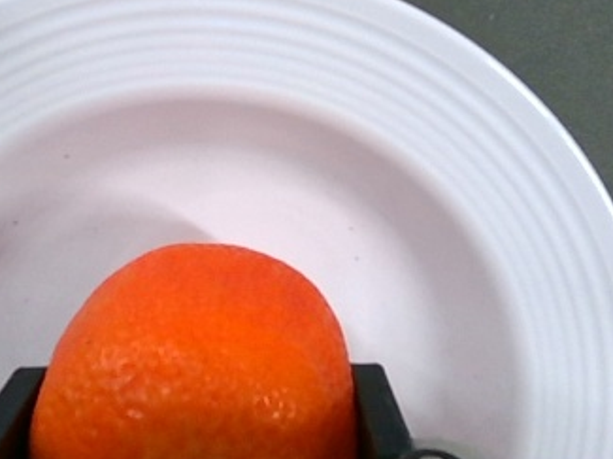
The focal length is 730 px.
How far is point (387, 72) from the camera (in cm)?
16.5
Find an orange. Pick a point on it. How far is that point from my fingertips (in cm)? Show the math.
Where the fingertips would meet: at (201, 430), depth: about 16.4 cm
Orange: at (193, 442), depth: about 11.9 cm
Forward = object depth - fingertip depth = 11.9 - 16.4 = -4.5 cm
Right of the fingertips: about 0.2 cm
Down from the fingertips: about -1.5 cm
Distance = sqrt(forward^2 + right^2 + down^2) = sqrt((-4.5)^2 + 0.2^2 + (-1.5)^2) = 4.7 cm
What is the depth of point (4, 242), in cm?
18.6
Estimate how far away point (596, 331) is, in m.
0.175
